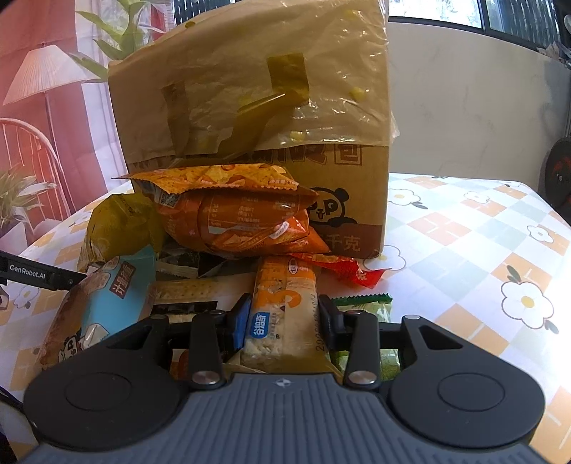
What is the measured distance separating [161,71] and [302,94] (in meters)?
0.14

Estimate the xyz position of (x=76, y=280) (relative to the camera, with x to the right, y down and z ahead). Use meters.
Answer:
(-0.169, 0.036, 0.167)

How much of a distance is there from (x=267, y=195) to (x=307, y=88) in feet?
0.28

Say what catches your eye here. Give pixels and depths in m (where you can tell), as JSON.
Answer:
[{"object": "green wrapper", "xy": [382, 310]}, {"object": "red wrapper", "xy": [343, 267], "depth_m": 0.191}, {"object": "cereal bar", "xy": [285, 307], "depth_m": 0.121}, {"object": "pale cracker pack", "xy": [192, 289]}]

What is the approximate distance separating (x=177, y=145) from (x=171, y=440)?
0.25 metres

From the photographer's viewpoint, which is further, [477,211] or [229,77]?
[477,211]

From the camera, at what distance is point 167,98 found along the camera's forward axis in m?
0.21

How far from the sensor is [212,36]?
163 mm

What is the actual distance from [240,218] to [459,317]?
0.535ft

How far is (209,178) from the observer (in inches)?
5.76

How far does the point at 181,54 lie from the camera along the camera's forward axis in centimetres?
17.9

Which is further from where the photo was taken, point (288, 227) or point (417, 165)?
point (417, 165)

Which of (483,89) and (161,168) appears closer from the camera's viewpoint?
(161,168)

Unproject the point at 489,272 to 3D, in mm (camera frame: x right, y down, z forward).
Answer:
(180, 32, 182)

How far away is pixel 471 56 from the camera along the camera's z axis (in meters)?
0.88

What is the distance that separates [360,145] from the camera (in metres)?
0.18

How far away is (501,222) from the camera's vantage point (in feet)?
0.80

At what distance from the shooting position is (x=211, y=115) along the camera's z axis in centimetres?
20.3
